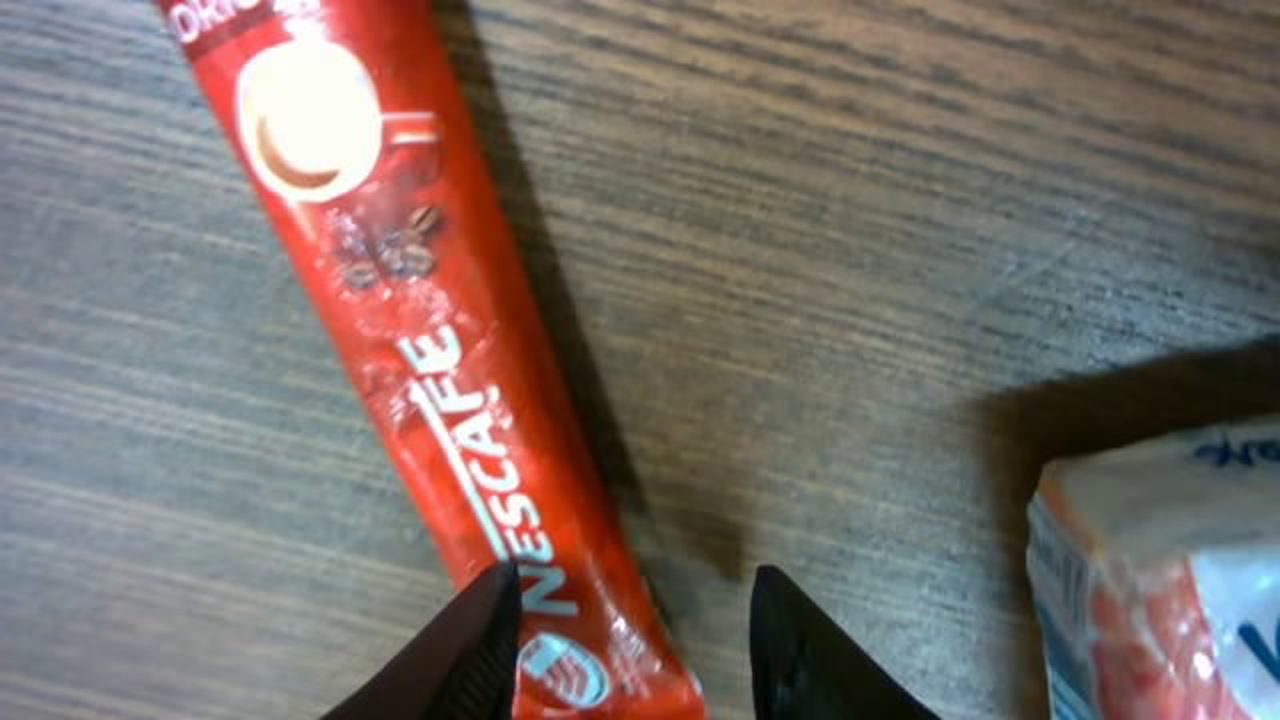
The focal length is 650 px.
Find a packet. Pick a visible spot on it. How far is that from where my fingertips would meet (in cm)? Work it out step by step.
Where the fingertips would meet: at (631, 596), depth ≈ 9.5 cm
Packet: at (323, 71), depth ≈ 7.2 cm
Forward = object depth − fingertip depth = 7.2 − 9.5 = -2.3 cm
Right of the fingertips ≈ -3.4 cm
Down from the fingertips ≈ -6.7 cm
Straight-line distance = √(forward² + right² + down²) = √((-2.3)² + (-3.4)² + (-6.7)²) = 7.9 cm
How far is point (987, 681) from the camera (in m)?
0.106
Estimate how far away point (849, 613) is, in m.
0.103
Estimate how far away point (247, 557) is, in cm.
10.9
